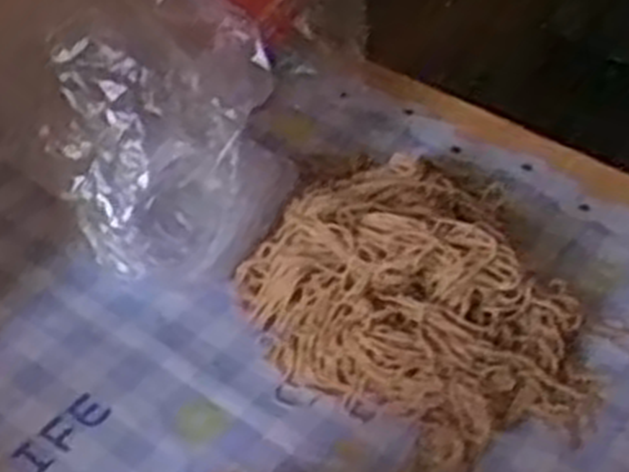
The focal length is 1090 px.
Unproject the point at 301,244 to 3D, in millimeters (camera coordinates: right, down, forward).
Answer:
(-9, 5, 723)

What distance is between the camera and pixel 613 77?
50.63 inches

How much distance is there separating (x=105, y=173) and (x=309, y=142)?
0.29 metres

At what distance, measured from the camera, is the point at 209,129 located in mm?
705

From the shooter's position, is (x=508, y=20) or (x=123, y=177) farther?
(x=508, y=20)

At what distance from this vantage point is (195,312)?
0.73 m

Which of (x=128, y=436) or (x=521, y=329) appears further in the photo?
(x=521, y=329)

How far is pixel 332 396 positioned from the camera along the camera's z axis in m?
0.69

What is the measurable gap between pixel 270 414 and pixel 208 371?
0.05m

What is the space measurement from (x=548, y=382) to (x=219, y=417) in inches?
8.34

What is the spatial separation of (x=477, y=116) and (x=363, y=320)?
36.9cm

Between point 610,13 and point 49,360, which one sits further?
point 610,13

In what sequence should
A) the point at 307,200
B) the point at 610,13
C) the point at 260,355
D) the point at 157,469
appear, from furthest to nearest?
the point at 610,13 > the point at 307,200 > the point at 260,355 > the point at 157,469

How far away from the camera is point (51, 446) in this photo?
0.64m

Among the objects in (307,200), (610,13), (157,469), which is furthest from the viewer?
(610,13)

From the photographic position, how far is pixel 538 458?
679mm

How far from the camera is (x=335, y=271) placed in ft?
2.37

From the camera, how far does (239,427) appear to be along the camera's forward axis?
0.67 m

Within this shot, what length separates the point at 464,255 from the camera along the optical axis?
2.370ft

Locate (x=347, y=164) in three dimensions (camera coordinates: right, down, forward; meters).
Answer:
(0.026, -0.058, 0.885)

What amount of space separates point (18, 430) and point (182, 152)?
202 millimetres

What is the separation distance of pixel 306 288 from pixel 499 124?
0.36 m

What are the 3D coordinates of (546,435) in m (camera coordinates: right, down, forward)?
(0.144, 0.124, 0.694)
